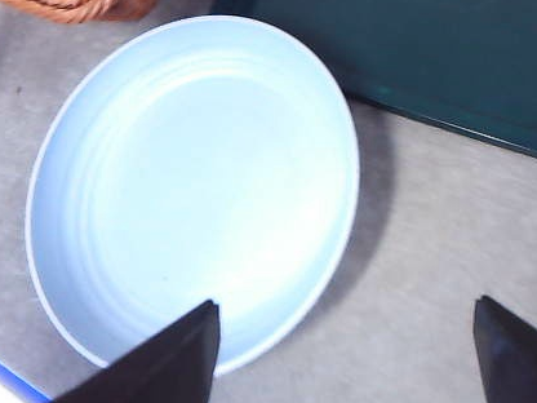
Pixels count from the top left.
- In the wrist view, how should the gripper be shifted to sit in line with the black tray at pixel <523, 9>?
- Right 9.3 cm; up 4.3 cm
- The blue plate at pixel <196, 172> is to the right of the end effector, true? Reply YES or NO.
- NO
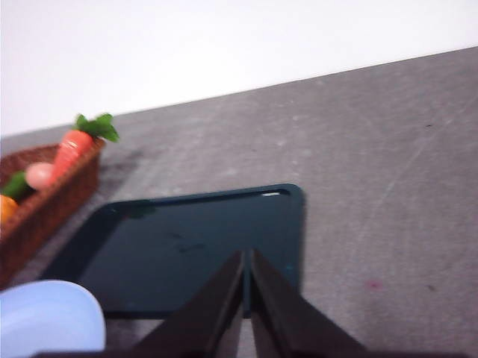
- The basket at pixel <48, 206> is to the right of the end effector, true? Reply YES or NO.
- NO
